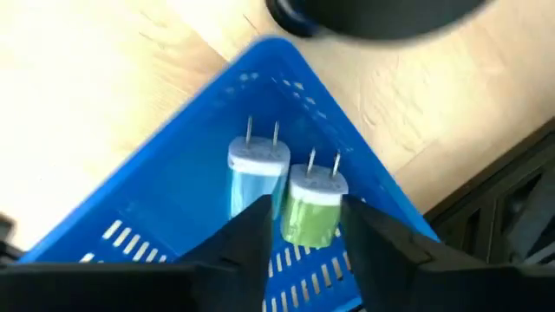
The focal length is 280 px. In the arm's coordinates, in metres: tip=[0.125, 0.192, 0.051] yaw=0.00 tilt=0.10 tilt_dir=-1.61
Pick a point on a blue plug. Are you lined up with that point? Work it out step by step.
Blue plug: at (254, 177)
Going straight down, the gripper lands at: (298, 147)
Offset right in the picture ≈ -0.022 m
Offset up in the picture ≈ -0.001 m
Picture right, in the arm's axes = (cos(yaw), sin(yaw)) = (cos(0.00), sin(0.00)) = (1.000, 0.000)
Picture up, in the arm's axes = (-sin(yaw), cos(yaw)) = (0.000, 1.000)
Move = offset right × picture right + offset up × picture up = -0.022 × (1.000, 0.000) + (-0.001) × (0.000, 1.000) = (-0.022, -0.001) m
Goal = tip + move = (0.125, 0.192) + (-0.022, -0.001) = (0.103, 0.191) m
Length of the move = √((-0.022)² + (-0.001)²) = 0.022 m
Lined up (within 0.02 m)? 0.022 ≥ 0.02, so no
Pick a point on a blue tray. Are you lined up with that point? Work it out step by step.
Blue tray: at (173, 199)
Going straight down, the gripper lands at: (298, 147)
Offset right in the picture ≈ -0.075 m
Offset up in the picture ≈ -0.034 m
Picture right, in the arm's axes = (cos(yaw), sin(yaw)) = (cos(0.00), sin(0.00)) = (1.000, 0.000)
Picture up, in the arm's axes = (-sin(yaw), cos(yaw)) = (0.000, 1.000)
Move = offset right × picture right + offset up × picture up = -0.075 × (1.000, 0.000) + (-0.034) × (0.000, 1.000) = (-0.075, -0.034) m
Goal = tip + move = (0.125, 0.192) + (-0.075, -0.034) = (0.050, 0.158) m
Length of the move = √((-0.075)² + (-0.034)²) = 0.082 m
Lined up (within 0.02 m)? 0.082 ≥ 0.02, so no
